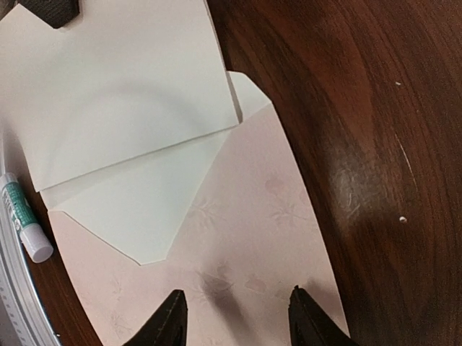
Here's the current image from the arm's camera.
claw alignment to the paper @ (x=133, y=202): Left 5.3 centimetres; up 2.6 centimetres
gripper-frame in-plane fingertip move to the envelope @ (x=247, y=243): Right 0.4 centimetres; up 2.0 centimetres
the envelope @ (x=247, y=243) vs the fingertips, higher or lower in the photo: Higher
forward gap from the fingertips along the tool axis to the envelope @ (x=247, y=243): 1.7 centimetres
